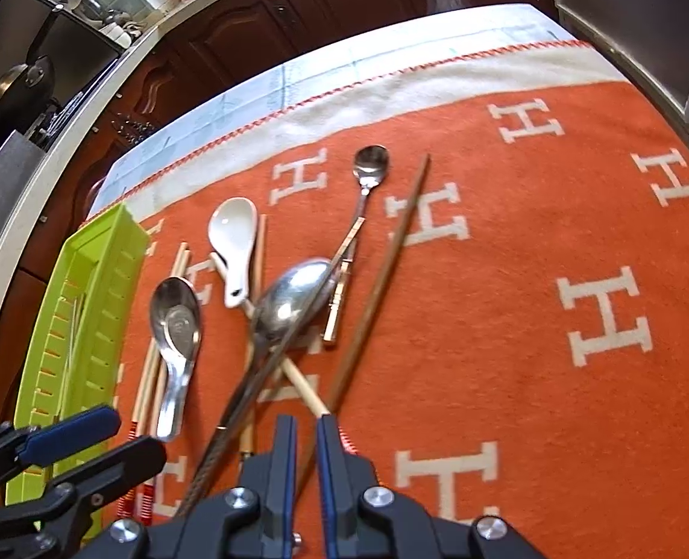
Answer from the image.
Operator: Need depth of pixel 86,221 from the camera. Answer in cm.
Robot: 42.9
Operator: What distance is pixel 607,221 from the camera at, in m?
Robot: 0.166
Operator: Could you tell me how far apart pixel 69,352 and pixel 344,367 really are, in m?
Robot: 0.302
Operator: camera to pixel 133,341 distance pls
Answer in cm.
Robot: 26.1
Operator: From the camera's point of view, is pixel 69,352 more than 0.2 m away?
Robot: Yes
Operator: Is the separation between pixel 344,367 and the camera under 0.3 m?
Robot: Yes
